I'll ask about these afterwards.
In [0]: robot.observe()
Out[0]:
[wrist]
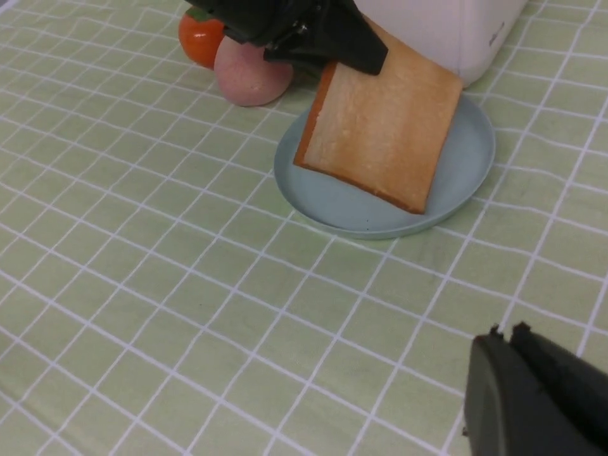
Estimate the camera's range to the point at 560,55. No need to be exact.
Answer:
55 cm.
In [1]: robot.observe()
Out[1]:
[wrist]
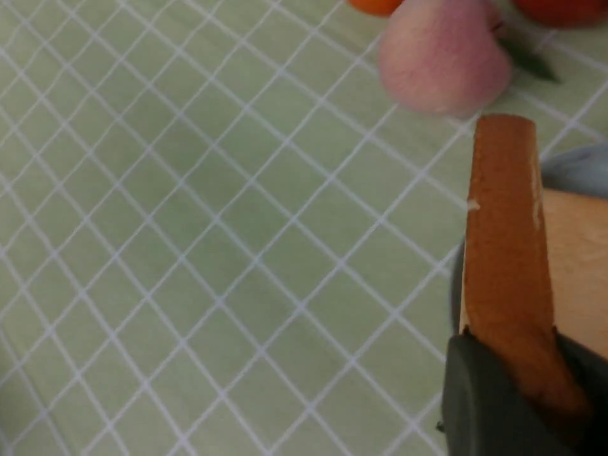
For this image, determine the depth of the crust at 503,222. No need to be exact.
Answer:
15 cm.
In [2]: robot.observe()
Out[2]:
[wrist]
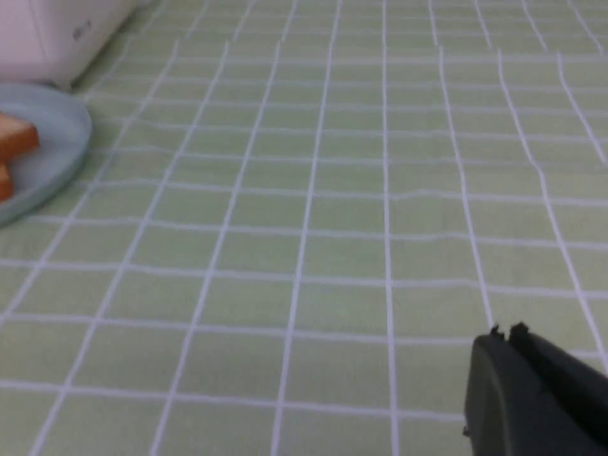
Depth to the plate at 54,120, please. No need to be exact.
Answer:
43 cm.
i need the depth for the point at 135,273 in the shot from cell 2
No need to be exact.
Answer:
31 cm.
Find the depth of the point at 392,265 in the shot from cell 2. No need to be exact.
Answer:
31 cm.
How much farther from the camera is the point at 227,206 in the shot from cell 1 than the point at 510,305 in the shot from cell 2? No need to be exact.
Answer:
14 cm.
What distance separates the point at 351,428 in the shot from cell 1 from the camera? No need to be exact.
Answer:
34 cm.
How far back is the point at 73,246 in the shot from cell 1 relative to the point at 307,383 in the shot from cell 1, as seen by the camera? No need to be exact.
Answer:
12 cm.
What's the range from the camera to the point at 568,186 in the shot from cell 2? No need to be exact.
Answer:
36 cm.
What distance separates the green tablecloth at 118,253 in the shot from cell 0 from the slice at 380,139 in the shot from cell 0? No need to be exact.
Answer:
25 cm.
